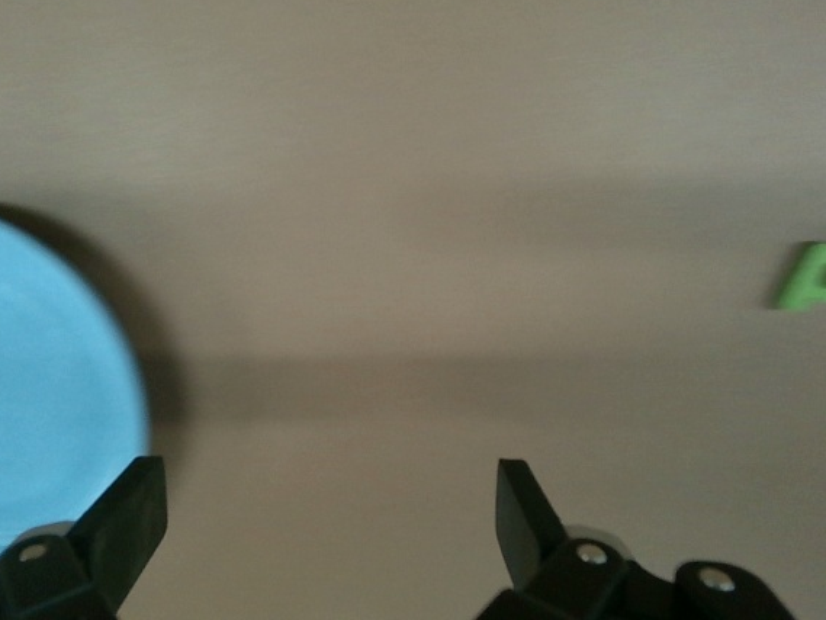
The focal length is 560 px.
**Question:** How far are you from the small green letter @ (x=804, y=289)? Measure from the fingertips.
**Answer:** approx. 22.2 cm

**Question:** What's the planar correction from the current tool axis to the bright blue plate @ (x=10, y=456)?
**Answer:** left 17.0 cm; down 3.9 cm

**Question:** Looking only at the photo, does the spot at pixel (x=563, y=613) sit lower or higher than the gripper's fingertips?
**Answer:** lower

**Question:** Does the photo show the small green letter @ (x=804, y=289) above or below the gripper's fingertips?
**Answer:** above

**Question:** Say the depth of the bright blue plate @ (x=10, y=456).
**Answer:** approx. 28.4 cm

